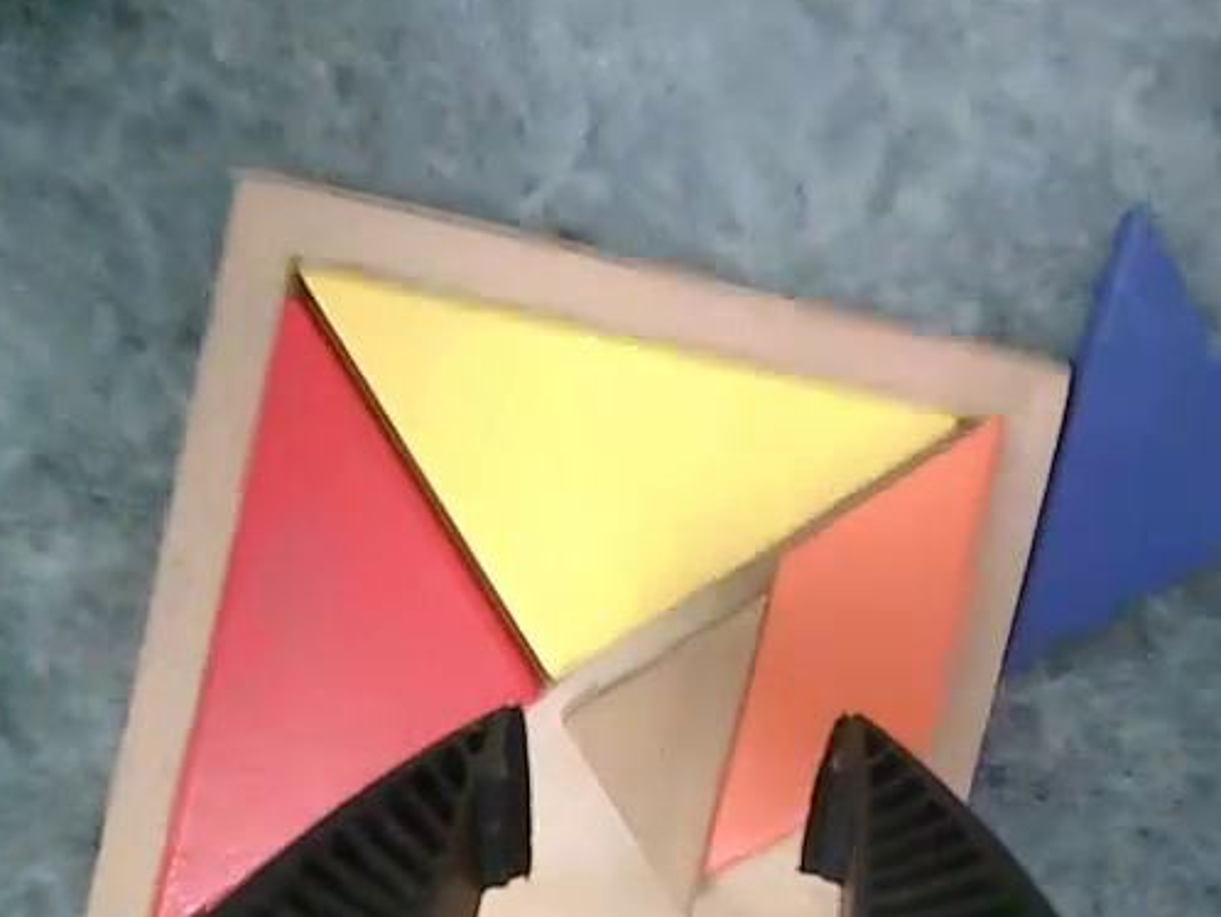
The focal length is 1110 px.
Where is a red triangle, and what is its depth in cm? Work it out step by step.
Position in the image: (329, 631)
Opposite edges: (219, 615), (536, 683)
Apparent size = √((536 - 219)² + (683 - 615)²) = 324 px
Real size ≈ 4.8 cm
Distance from the camera = focal length × real size / apparent size = 1110 × 4.8 / 324 = 16.4 cm
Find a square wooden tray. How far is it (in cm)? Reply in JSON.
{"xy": [253, 280], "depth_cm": 16.4}
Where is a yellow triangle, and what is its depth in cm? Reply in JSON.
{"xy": [599, 449], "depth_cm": 16.0}
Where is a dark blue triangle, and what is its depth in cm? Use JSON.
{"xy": [1151, 462], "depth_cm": 15.6}
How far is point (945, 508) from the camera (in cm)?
15.7
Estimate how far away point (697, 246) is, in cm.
16.6
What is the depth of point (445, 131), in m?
0.168
